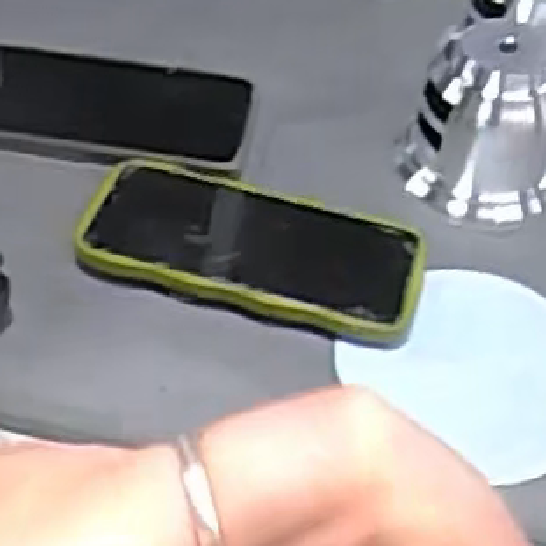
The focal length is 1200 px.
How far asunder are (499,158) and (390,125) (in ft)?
0.243

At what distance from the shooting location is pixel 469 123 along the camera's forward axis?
23.88 inches

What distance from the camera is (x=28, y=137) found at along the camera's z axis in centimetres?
64.6

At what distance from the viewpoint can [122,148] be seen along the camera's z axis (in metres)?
0.632

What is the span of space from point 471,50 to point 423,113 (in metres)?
0.042

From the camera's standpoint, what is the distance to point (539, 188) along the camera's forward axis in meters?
0.632

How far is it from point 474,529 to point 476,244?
1.687 ft

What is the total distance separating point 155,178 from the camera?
62.6 cm

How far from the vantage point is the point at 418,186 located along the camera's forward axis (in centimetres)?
65.1

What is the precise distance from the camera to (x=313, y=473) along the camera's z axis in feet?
0.442

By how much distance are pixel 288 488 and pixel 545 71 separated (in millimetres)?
487

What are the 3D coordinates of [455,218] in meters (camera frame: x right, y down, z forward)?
(0.097, -0.029, 0.643)

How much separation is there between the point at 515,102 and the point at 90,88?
0.238 meters

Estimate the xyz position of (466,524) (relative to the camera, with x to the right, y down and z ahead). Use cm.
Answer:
(2.1, 2.8, 13.7)

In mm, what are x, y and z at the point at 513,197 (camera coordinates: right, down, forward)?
(125, -39, 624)

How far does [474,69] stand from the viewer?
59.4cm

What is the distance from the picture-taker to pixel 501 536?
0.139 meters

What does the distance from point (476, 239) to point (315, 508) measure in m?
0.519
